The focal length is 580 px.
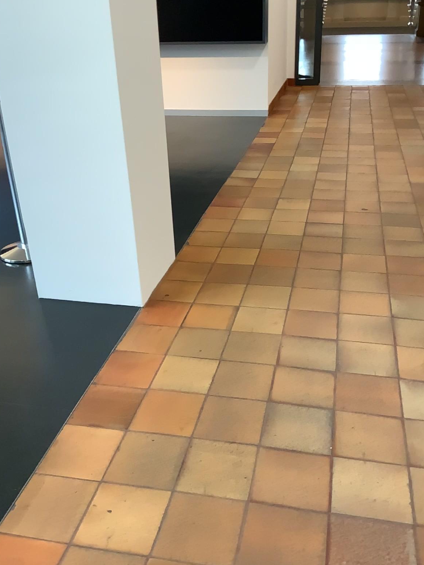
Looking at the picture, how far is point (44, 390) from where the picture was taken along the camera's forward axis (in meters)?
2.40

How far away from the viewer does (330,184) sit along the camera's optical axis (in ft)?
15.3

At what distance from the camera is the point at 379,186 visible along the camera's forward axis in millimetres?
4573

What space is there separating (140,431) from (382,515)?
892mm

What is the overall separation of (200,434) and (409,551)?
2.62 feet

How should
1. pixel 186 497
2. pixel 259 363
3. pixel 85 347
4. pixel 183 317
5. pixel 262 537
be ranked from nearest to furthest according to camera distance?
pixel 262 537
pixel 186 497
pixel 259 363
pixel 85 347
pixel 183 317

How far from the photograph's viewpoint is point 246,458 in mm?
2008

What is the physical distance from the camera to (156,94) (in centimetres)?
294

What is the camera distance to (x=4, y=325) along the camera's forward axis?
9.48ft

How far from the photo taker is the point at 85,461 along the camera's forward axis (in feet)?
6.67

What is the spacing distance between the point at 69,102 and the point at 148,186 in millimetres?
578

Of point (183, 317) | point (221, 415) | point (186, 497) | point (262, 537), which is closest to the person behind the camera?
point (262, 537)

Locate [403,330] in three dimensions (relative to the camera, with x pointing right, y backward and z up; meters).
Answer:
(0.90, -2.69, -0.23)

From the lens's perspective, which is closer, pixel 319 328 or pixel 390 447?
pixel 390 447

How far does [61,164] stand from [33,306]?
0.78 meters

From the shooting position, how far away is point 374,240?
12.0 ft

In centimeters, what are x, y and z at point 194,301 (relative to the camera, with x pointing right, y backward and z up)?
(-9, -304, -10)

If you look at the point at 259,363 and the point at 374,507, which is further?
the point at 259,363

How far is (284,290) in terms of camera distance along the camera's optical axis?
3.10 m

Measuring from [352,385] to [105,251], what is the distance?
137cm

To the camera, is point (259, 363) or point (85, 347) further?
point (85, 347)

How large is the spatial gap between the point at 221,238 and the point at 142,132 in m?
1.13

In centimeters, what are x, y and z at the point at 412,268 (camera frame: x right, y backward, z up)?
(114, -328, 8)
